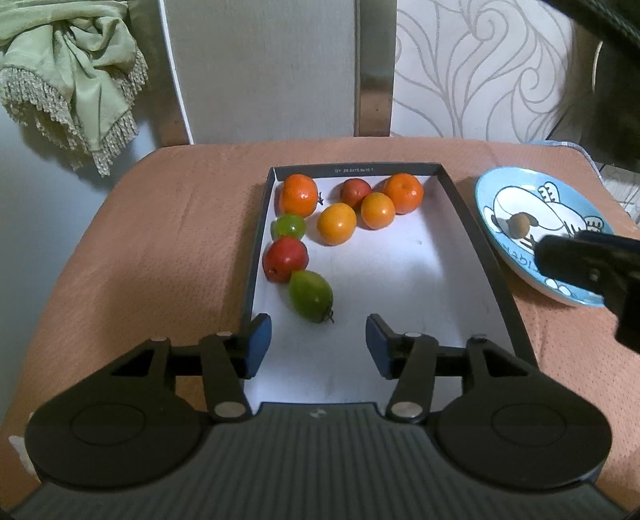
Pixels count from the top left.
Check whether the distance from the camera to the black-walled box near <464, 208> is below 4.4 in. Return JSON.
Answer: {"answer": false}
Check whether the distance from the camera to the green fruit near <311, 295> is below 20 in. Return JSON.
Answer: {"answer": true}
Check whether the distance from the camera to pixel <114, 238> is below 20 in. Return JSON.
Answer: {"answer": true}
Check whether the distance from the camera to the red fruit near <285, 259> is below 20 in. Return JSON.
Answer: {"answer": true}
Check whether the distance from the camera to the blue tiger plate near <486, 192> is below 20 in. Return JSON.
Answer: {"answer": true}
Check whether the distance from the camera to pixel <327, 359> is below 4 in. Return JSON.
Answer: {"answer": false}
